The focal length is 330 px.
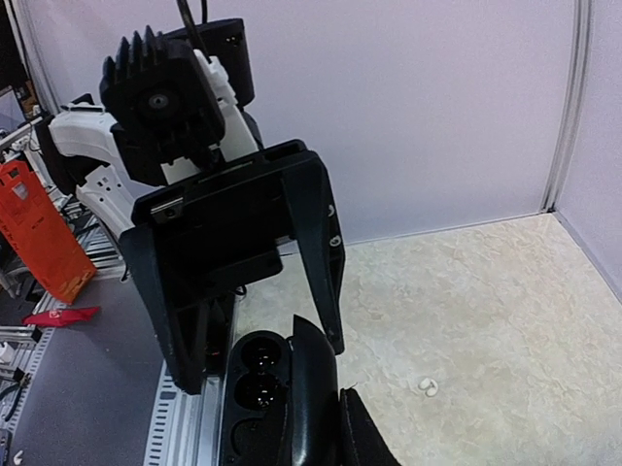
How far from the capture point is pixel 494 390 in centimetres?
38.1

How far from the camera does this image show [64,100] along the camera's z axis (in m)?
0.475

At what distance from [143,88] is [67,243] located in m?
0.726

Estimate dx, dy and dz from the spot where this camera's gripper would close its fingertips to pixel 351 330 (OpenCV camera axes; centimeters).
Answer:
(6.0, 10.4, 41.4)

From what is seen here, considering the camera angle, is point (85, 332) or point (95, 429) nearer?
point (95, 429)

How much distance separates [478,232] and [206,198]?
621mm

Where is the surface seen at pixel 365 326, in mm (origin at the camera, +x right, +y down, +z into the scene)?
(85, 151, 509)

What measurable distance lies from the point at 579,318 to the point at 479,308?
192 mm

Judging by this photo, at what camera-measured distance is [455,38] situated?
45.7 centimetres

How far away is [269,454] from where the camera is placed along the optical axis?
0.198ft

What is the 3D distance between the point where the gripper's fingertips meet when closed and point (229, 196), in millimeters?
99

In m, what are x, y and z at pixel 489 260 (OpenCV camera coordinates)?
(0.335, 0.055, 0.567)

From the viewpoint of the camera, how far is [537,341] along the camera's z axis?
0.419m

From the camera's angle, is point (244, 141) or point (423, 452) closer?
point (244, 141)

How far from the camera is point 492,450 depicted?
31.6 cm

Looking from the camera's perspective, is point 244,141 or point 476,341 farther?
point 476,341

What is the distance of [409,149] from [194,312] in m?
0.533

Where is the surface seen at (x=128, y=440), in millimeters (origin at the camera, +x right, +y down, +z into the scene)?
(-282, 321, 386)

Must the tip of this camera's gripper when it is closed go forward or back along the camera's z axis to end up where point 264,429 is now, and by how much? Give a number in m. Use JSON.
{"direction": "back", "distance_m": 0.024}

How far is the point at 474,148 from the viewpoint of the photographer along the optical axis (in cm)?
59.2

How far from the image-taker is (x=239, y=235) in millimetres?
172

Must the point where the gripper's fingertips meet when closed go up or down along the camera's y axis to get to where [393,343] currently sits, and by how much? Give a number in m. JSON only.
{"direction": "down", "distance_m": 0.117}

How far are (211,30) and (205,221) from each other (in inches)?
4.54

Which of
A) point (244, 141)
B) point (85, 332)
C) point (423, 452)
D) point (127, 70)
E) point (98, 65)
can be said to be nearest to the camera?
point (127, 70)

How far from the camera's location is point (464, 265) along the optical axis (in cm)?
57.0

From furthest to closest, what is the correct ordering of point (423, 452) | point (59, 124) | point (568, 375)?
point (568, 375)
point (423, 452)
point (59, 124)

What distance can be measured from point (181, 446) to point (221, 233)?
399 mm
